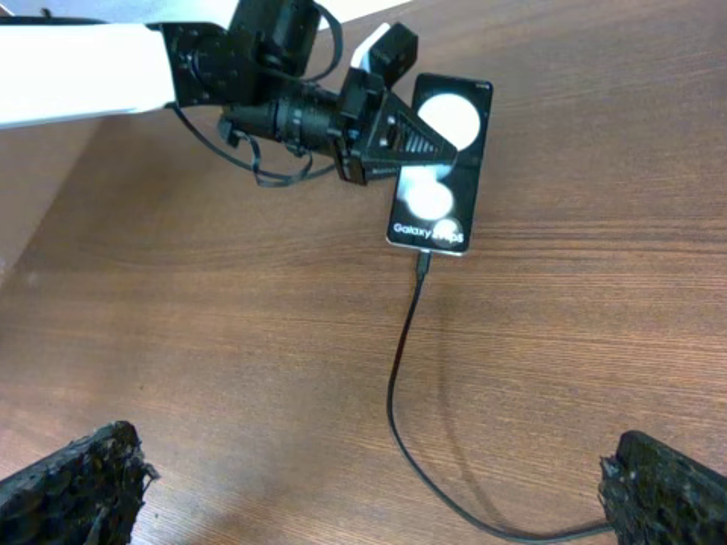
between point column 390, row 196 and point column 633, row 373 which is further from camera
Answer:
point column 390, row 196
Camera distance of point column 417, row 355, in mm?
Answer:
roughly 412 mm
Order point column 638, row 247 and point column 456, row 289 by distance to the camera: which is closest?
Answer:
point column 638, row 247
Tell me how far into the scene point column 432, row 58 sits, measured from the camera. [mm]
Answer:
roughly 599 mm
